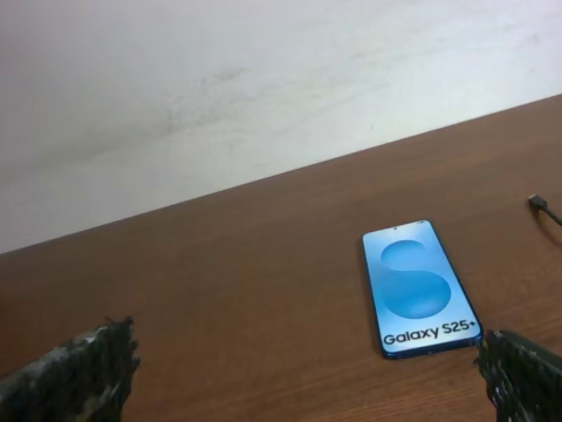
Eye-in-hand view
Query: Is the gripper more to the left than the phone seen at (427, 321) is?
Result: Yes.
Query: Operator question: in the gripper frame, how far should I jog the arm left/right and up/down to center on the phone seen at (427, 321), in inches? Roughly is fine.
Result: 3 inches to the right, then 5 inches down.
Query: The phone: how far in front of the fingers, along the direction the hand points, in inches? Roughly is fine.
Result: 6 inches.
